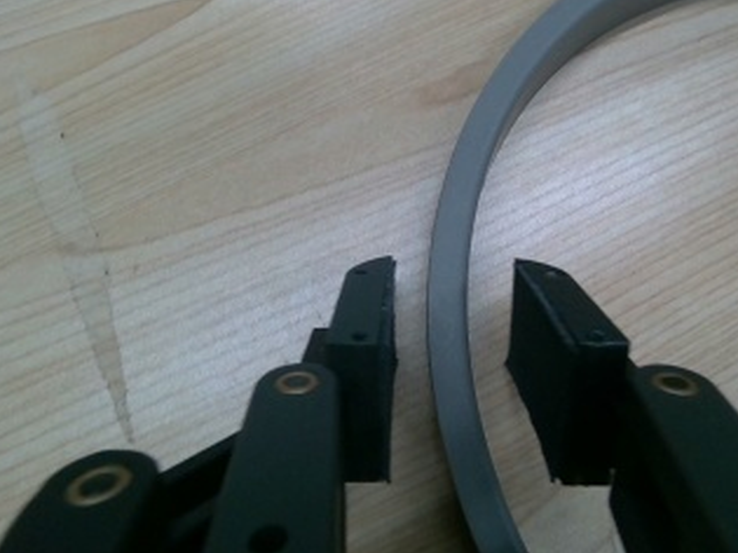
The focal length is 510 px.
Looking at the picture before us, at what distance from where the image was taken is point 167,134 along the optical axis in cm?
12.8

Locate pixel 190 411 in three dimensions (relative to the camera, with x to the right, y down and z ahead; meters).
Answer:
(-0.037, 0.029, 0.111)

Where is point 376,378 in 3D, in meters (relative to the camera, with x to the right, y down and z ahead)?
(0.001, 0.014, 0.072)

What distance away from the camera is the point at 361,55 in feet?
0.430

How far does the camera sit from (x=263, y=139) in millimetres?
126

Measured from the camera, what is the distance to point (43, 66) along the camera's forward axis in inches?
5.33

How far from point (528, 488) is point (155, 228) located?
0.101m

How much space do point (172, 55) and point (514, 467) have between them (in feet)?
0.425

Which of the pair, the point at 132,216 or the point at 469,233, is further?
the point at 132,216

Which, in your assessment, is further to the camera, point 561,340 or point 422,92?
point 422,92

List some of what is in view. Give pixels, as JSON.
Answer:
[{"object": "ring band", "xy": [446, 228]}]

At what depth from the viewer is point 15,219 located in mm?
125

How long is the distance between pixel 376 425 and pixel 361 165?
69mm

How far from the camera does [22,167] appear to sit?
128 millimetres

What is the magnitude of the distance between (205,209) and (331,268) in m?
0.033

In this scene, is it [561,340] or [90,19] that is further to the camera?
[90,19]

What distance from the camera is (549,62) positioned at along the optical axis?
0.354 ft

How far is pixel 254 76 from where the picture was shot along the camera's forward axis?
0.430 feet
